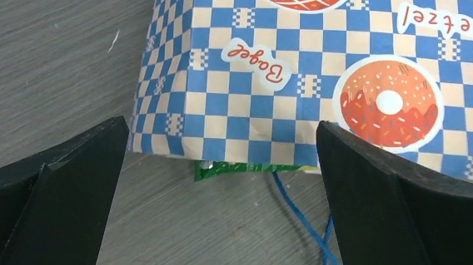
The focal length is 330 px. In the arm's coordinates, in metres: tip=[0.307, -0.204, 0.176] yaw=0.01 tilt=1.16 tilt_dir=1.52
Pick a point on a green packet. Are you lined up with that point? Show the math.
Green packet: pixel (206, 169)
Going straight down, the gripper lands at: (218, 128)
Error right in the picture: about 0.004 m
Error up in the picture: about -0.017 m
Picture right, in the arm's axes = (cos(yaw), sin(yaw)) = (cos(0.01), sin(0.01)) = (1.000, 0.010)
Picture up, in the arm's axes = (-sin(yaw), cos(yaw)) = (-0.010, 1.000)
Move = error right * picture right + error up * picture up = 0.004 * (1.000, 0.010) + (-0.017) * (-0.010, 1.000) = (0.004, -0.017) m
Target = tip + move = (0.307, -0.204) + (0.004, -0.017) = (0.311, -0.221) m
Length of the move = sqrt(0.004^2 + (-0.017)^2) = 0.017 m
Lined up (within 0.02 m)? 0.017 < 0.02, so yes
